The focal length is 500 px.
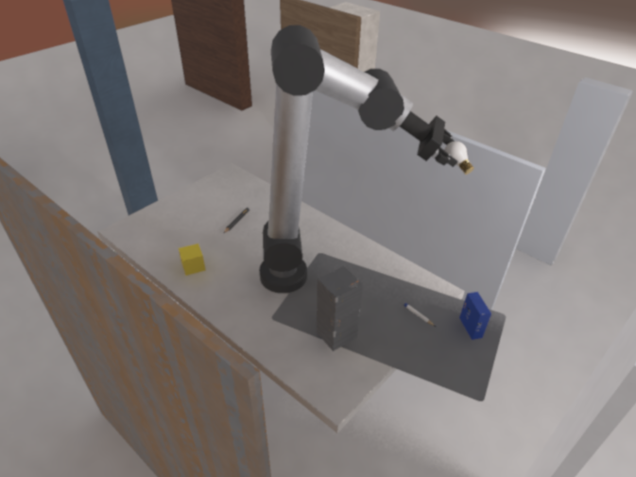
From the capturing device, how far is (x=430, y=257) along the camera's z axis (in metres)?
1.77

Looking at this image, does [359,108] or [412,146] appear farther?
[412,146]

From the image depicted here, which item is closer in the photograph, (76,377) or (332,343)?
(332,343)

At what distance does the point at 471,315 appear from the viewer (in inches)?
46.30

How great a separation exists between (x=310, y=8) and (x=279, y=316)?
2069 millimetres

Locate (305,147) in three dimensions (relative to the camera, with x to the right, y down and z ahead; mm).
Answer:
(-26, -194, 1072)

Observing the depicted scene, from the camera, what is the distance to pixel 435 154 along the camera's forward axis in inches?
42.90

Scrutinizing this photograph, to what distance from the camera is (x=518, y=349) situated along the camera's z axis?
6.916 ft

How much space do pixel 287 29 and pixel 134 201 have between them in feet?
5.74

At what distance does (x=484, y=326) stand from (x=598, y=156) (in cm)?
135.0

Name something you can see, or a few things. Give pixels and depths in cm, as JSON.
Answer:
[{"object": "cube", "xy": [192, 259], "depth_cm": 131.6}, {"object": "bulb", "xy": [459, 156], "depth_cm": 113.1}, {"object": "box", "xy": [474, 315], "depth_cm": 115.8}]

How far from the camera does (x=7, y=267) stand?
2444 millimetres

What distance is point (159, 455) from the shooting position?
4.628 feet

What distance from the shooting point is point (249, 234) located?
4.849ft

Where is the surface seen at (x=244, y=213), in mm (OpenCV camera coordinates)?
(-227, -76, 1537)

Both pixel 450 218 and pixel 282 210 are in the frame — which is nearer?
pixel 282 210

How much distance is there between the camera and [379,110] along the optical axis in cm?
107.2

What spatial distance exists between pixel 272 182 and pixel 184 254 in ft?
1.19
